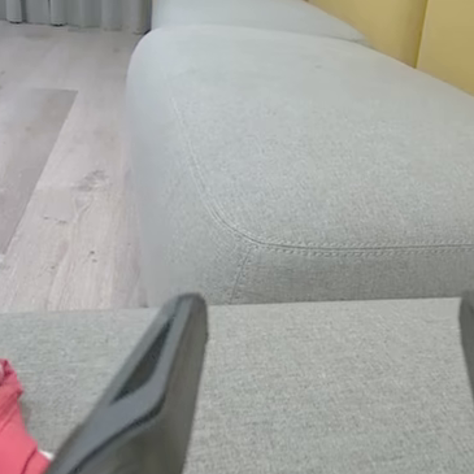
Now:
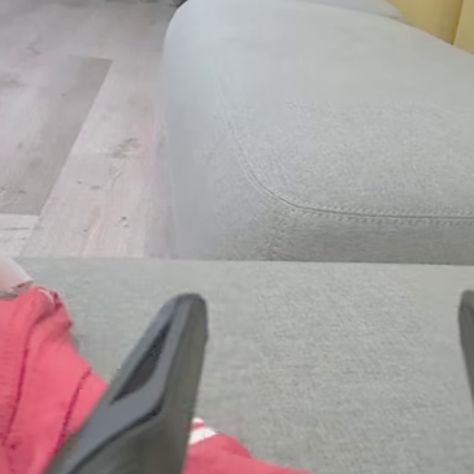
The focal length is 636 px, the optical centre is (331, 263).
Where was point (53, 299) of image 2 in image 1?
[3, 367]
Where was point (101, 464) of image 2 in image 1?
on the gripper
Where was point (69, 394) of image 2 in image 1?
out of view
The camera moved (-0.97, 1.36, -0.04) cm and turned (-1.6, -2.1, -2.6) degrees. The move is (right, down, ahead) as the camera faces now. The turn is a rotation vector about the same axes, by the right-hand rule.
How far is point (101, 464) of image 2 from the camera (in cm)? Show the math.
Match in image 1: it moves with the camera, so can't triangulate
Estimated depth ≈ 7.0 cm
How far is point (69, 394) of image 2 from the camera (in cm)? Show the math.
Match in image 1: out of view, so can't triangulate
Estimated depth ≈ 17.9 cm
